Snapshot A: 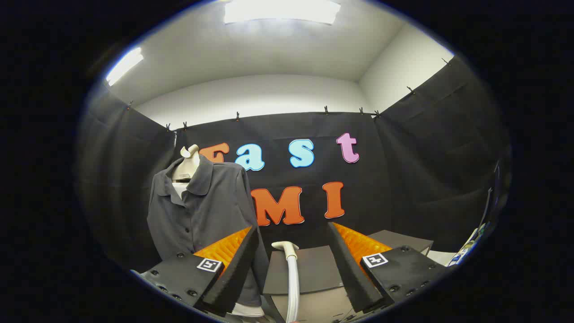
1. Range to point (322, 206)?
~1.055 m.
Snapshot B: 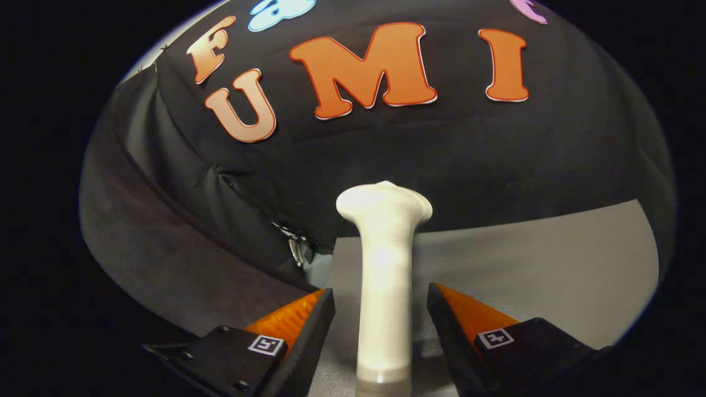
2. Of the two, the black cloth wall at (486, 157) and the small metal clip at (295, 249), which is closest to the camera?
The black cloth wall.
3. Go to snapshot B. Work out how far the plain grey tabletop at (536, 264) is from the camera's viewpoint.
~0.135 m.
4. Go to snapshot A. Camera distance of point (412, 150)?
~0.919 m.
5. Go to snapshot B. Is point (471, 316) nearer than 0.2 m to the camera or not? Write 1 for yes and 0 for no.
1
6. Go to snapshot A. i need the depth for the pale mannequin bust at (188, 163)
~0.439 m.
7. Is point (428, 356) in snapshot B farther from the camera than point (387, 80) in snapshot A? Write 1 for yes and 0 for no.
0
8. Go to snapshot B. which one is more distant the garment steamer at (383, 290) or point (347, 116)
Point (347, 116).
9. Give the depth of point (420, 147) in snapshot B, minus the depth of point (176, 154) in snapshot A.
-0.485 m.
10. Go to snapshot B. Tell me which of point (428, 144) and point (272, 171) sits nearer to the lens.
Point (428, 144).
